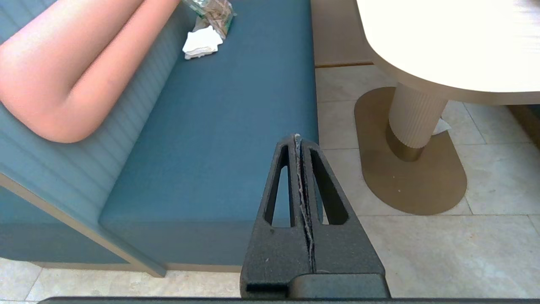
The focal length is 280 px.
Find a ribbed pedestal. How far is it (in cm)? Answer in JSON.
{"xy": [415, 122], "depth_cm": 99.7}
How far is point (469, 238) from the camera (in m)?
0.926
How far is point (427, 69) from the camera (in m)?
0.371
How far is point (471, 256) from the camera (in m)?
0.891
